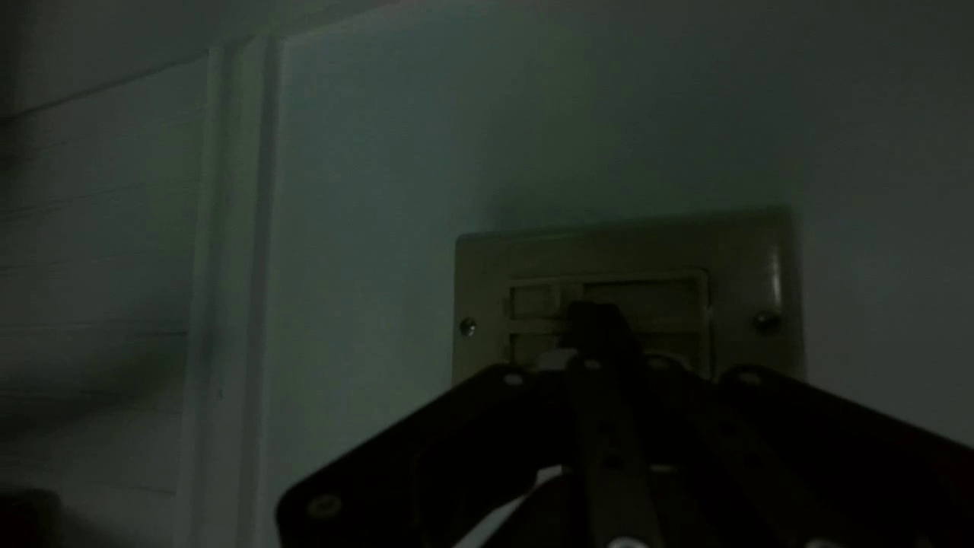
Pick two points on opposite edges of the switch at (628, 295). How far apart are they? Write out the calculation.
True size ≈ 11.0 cm
Endpoints: (454, 299), (800, 292)
Size in pixels = √((800 - 454)² + (299 - 292)²) = 346 px
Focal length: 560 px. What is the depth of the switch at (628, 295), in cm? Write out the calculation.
Distance from the camera = focal length · true size / size in pixels = 560 · 11.0 / 346 = 17.8 cm
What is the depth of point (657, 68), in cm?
22.8
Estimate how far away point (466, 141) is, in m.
0.261
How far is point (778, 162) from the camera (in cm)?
20.6
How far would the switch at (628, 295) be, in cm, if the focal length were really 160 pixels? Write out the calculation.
Distance from the camera = focal length · true size / size in pixels = 160 · 11.0 / 346 = 5.1 cm
